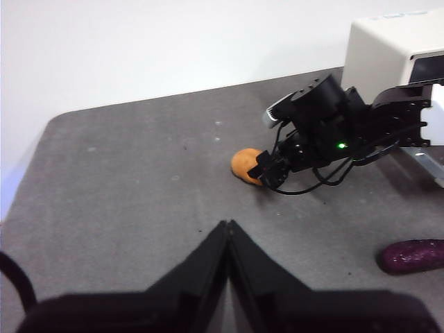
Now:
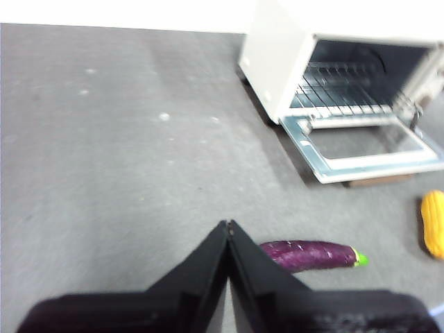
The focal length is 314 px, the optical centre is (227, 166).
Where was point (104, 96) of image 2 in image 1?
[232, 139]
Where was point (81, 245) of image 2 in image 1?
hidden
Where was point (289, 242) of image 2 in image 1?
[421, 242]
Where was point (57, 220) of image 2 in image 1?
hidden
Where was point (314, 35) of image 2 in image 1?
[412, 57]
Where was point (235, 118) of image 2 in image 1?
hidden
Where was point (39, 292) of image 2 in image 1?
hidden
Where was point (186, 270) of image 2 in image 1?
on the gripper
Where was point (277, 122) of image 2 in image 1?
hidden
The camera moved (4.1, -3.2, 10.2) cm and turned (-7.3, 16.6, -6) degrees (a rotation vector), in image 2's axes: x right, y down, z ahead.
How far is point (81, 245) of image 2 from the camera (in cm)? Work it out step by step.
Same point in image 1: hidden, so can't triangulate
Estimated depth ≈ 36.9 cm
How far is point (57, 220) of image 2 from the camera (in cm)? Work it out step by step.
Same point in image 1: hidden, so can't triangulate
Estimated depth ≈ 38.4 cm
